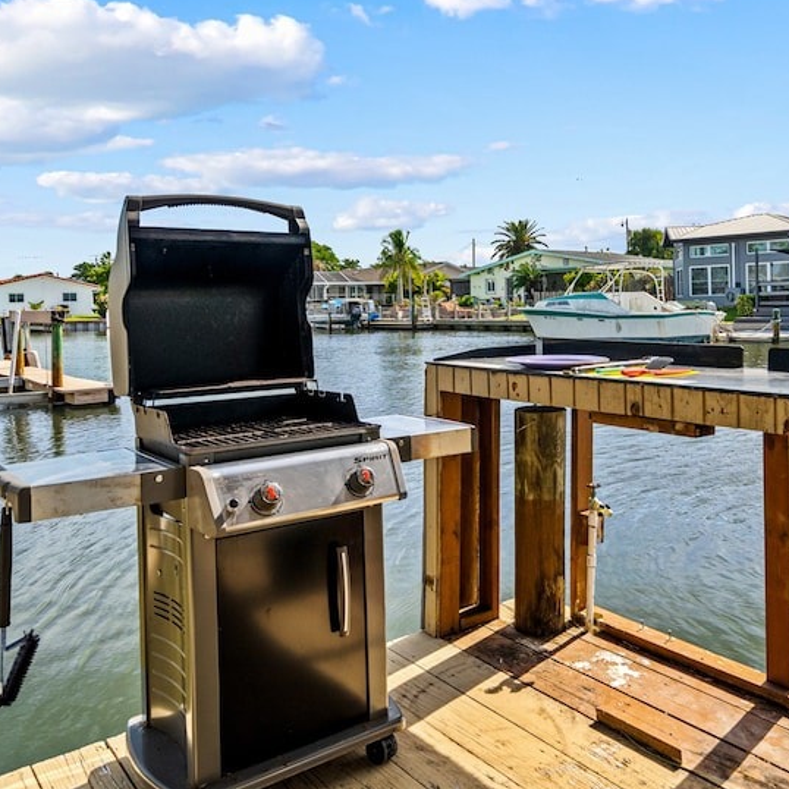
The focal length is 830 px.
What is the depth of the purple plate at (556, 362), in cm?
316.6
